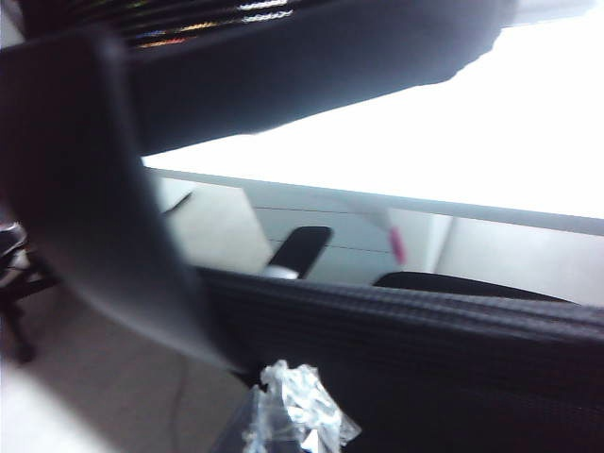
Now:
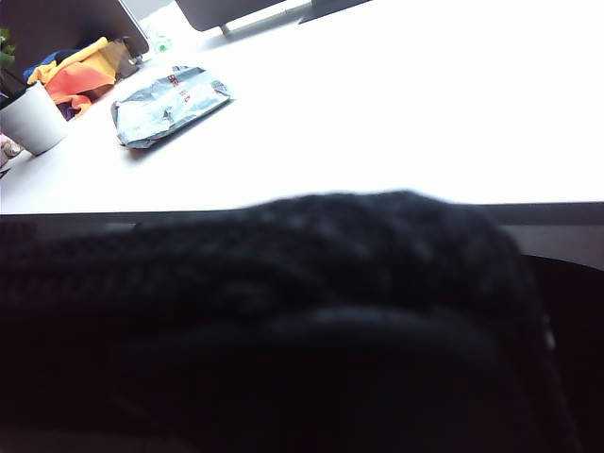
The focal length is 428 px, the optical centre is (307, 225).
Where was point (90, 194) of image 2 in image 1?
[215, 154]
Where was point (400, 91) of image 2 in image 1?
[528, 111]
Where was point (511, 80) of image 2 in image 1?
out of view
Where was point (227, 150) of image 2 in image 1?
[354, 136]
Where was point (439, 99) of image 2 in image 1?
[567, 124]
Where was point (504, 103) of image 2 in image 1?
out of view
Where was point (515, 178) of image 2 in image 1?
out of view
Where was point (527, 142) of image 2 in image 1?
out of view
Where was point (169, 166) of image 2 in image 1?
[295, 141]
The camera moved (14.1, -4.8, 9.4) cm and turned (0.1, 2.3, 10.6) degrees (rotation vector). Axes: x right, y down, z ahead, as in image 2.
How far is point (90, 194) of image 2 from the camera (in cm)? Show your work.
In image 1: (215, 154)
Lens distortion: small
Without the rotation = (215, 154) rotated by (-0.1, -2.3, -10.6) degrees = (185, 174)
Disparity in x = 185 − 90 = 95 px
Pixels from centre = 185 − 307 = -122 px
Depth = (focal length × move right − pixels from centre × move ahead) / disparity = (428 × 14.1 − (-122) × 9.4) / 95 = (6034.8 − (-1146.8)) / 95 = 7181.6 / 95 = 75.6 cm
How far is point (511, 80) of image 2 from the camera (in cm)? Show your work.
In image 1: out of view, so can't triangulate
Depth by eye ≈ 45.2 cm
